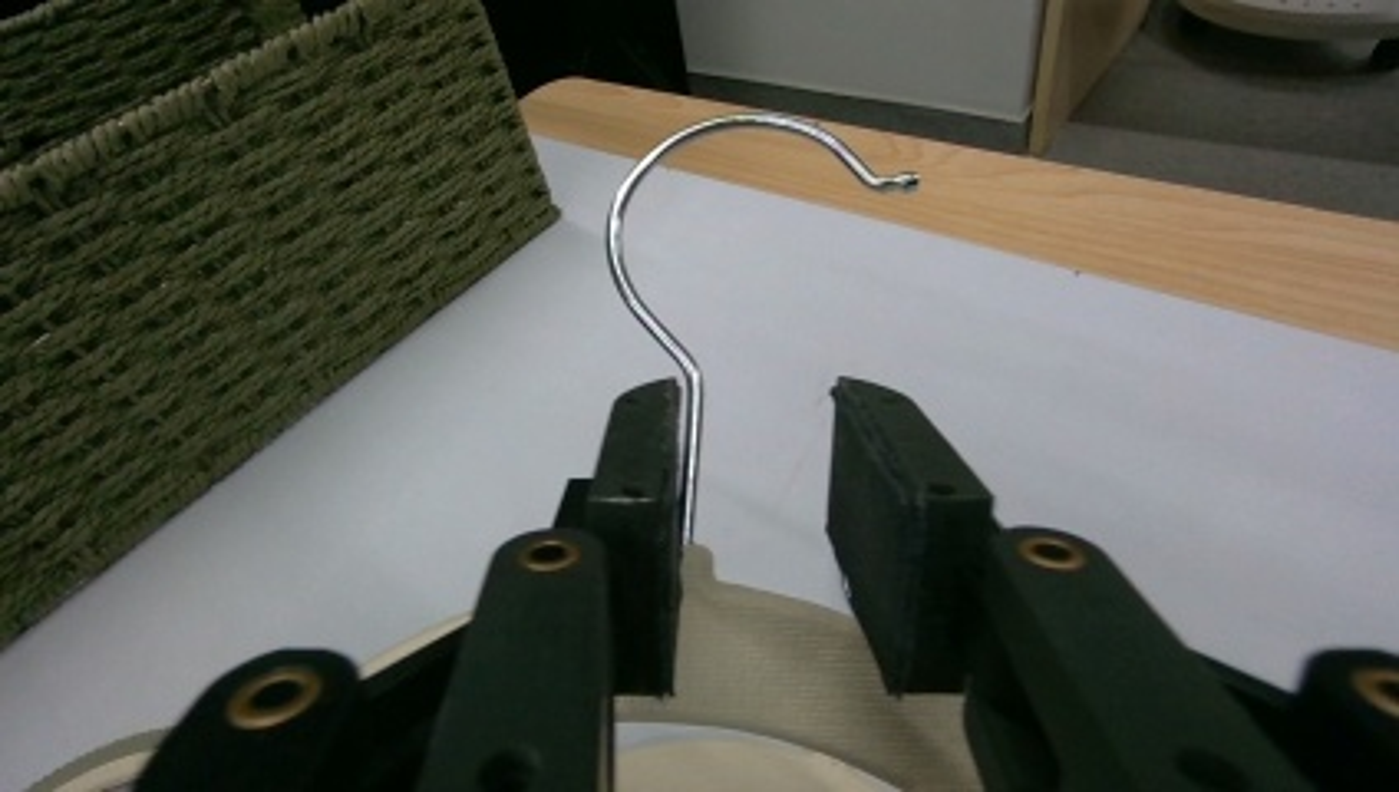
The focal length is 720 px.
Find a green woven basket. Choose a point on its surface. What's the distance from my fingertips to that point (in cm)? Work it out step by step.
Where the fingertips would meet: at (755, 437), depth ≈ 11.2 cm
Green woven basket: at (239, 235), depth ≈ 24.9 cm
Forward = object depth − fingertip depth = 24.9 − 11.2 = 13.7 cm
Right of the fingertips ≈ -16.9 cm
Down from the fingertips ≈ -6.2 cm
Distance = √(forward² + right² + down²) = √(13.7² + (-16.9)² + (-6.2)²) = 22.6 cm
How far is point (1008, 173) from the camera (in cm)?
33.9
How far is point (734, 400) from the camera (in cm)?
25.1
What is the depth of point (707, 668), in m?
0.105
